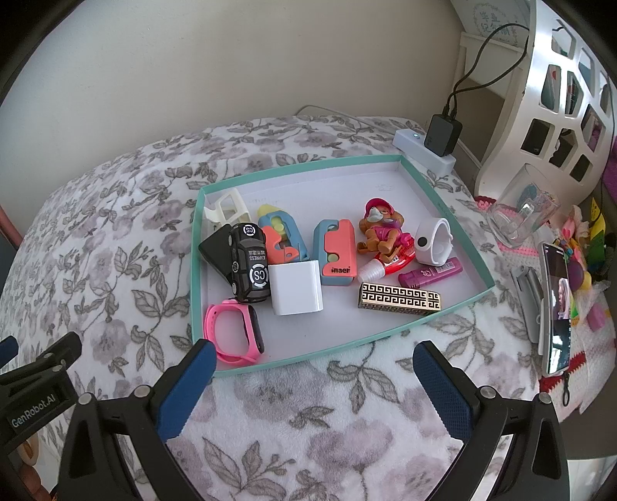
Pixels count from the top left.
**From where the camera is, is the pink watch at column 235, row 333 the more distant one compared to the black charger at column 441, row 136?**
no

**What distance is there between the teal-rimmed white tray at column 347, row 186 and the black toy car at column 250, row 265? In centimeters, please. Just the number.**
18.4

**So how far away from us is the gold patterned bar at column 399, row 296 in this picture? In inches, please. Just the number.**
8.1

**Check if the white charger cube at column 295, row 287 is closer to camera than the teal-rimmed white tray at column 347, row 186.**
yes

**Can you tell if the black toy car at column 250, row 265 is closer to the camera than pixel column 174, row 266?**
yes

